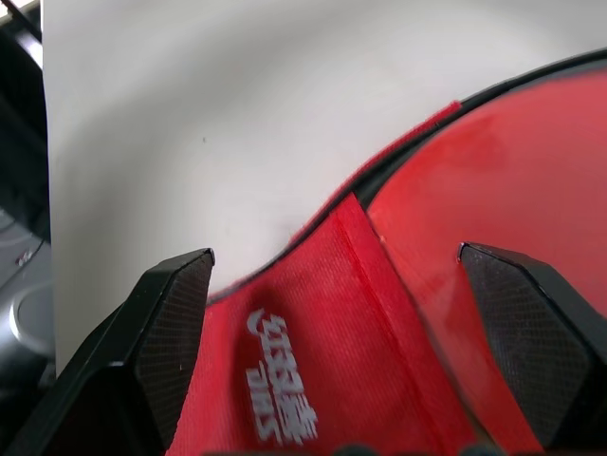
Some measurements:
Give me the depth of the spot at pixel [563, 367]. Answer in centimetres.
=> 6.3 centimetres
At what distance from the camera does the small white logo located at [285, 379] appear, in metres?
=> 0.099 metres
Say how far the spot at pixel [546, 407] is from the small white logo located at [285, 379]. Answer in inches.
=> 2.3 inches
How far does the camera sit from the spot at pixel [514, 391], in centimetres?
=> 7.8 centimetres
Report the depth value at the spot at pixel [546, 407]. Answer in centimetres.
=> 6.8 centimetres
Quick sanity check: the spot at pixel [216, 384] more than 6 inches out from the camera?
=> No
